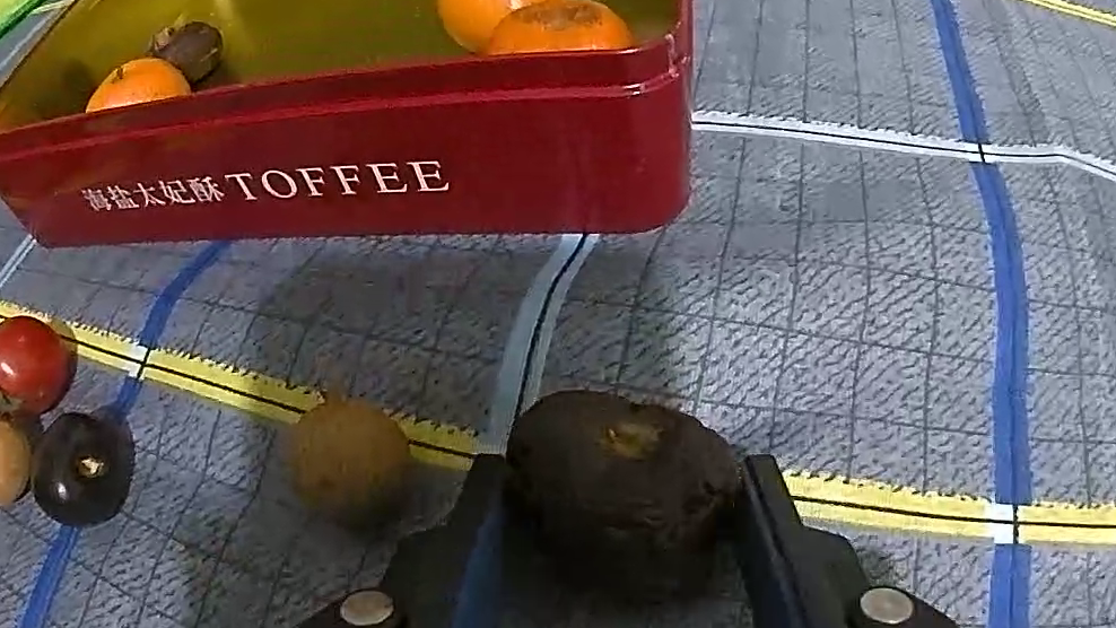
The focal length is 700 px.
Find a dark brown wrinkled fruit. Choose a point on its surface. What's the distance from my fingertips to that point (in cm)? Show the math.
Where the fingertips would meet: pixel (627, 489), depth ~ 12.9 cm
Dark brown wrinkled fruit: pixel (627, 515), depth ~ 10.1 cm
Ahead = object depth - fingertip depth = 10.1 - 12.9 = -2.8 cm
Right of the fingertips ~ 0.0 cm
Down from the fingertips ~ -0.4 cm
Total distance = sqrt(ahead**2 + right**2 + down**2) = sqrt((-2.8)**2 + 0.0**2 + (-0.4)**2) = 2.8 cm
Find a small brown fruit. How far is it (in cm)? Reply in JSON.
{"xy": [347, 461], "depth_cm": 11.6}
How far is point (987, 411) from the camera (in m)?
0.133
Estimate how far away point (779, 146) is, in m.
0.183
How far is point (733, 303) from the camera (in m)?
0.153
